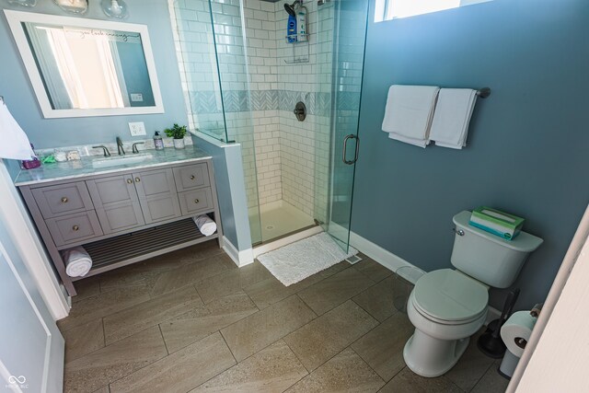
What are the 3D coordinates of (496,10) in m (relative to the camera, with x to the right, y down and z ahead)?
(1.01, -0.93, 1.39)

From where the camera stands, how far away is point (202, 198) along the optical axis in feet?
7.99

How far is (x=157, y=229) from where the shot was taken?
2.61 meters

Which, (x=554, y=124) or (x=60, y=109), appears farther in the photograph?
(x=60, y=109)

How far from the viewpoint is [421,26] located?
1700mm

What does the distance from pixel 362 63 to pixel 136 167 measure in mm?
1830

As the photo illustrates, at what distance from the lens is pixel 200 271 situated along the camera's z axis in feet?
7.83

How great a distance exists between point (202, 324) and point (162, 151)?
152 cm

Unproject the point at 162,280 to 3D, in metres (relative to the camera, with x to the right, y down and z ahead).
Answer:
(-1.08, 0.69, 2.29)

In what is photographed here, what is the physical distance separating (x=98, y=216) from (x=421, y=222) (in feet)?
7.77

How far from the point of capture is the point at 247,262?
2463mm

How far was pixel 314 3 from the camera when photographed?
240cm

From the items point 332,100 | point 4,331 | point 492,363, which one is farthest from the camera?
point 332,100

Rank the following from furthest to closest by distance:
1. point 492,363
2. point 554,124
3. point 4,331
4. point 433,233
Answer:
point 433,233, point 492,363, point 554,124, point 4,331

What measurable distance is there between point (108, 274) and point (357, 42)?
107 inches

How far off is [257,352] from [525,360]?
4.96 ft

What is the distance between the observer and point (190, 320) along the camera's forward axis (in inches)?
75.0

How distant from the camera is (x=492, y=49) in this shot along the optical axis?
145 centimetres

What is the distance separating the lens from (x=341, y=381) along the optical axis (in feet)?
4.95

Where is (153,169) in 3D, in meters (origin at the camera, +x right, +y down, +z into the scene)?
(-1.08, -0.20, 2.13)

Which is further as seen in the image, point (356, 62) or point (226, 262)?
point (226, 262)

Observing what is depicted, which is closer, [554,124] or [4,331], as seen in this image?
[4,331]

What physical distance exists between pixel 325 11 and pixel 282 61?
78 cm
